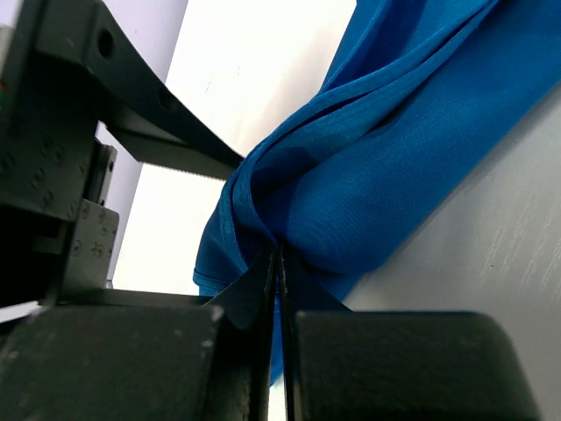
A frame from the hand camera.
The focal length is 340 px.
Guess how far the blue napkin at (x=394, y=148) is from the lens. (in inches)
4.3

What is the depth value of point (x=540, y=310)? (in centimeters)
9.1

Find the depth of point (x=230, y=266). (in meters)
0.159

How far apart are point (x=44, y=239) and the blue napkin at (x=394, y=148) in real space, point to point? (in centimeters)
12.5

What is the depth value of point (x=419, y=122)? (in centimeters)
10.7

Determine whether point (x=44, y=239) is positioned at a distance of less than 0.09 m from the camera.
no

